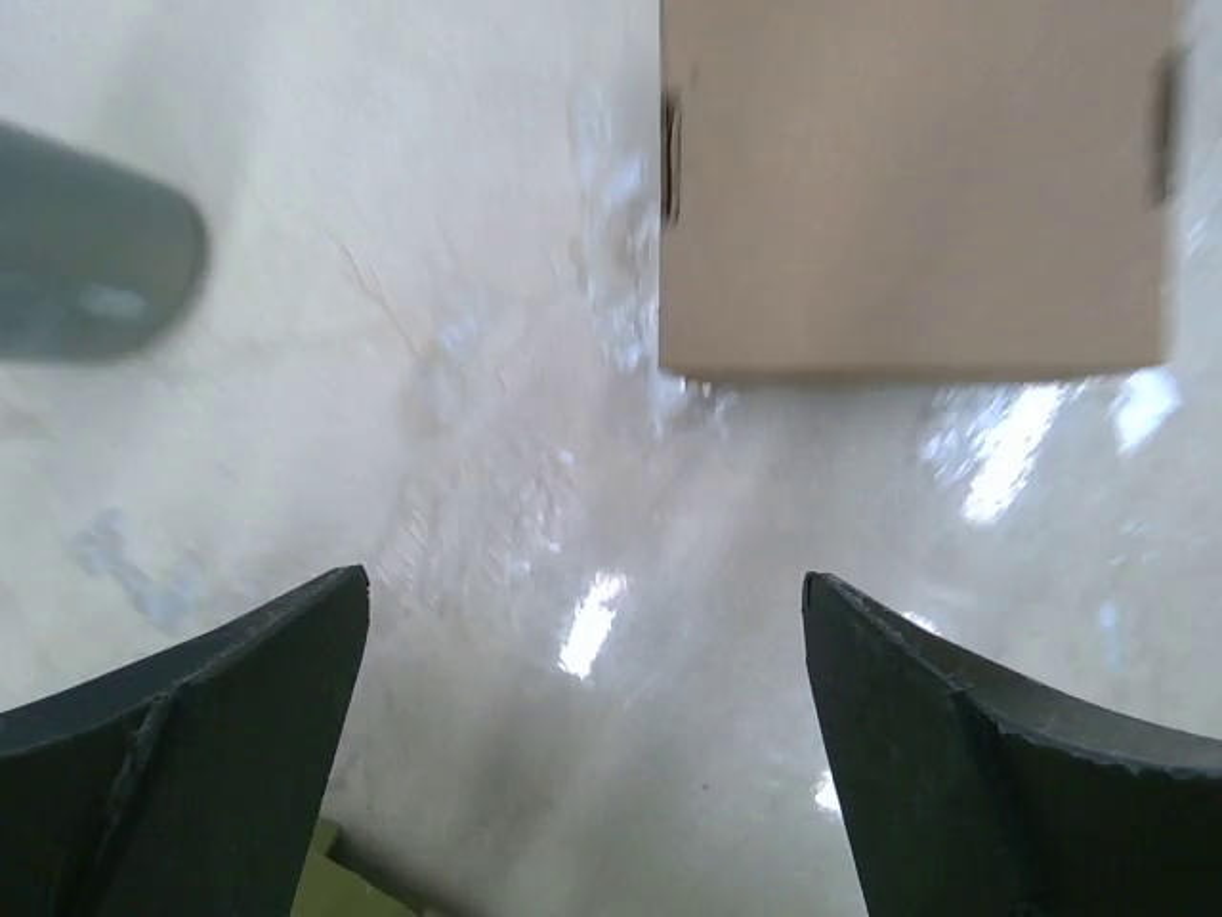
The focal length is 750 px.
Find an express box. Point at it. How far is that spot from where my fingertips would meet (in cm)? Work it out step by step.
Where the fingertips would meet: pixel (581, 587), depth ≈ 14.8 cm
Express box: pixel (919, 184), depth ≈ 16.7 cm
Forward = object depth - fingertip depth = 16.7 - 14.8 = 1.9 cm
Right of the fingertips ≈ 7.5 cm
Down from the fingertips ≈ -8.8 cm
Distance = √(forward² + right² + down²) = √(1.9² + 7.5² + (-8.8)²) = 11.7 cm
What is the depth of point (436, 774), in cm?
27.0
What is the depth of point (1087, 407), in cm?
21.9
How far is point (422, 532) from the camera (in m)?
0.264
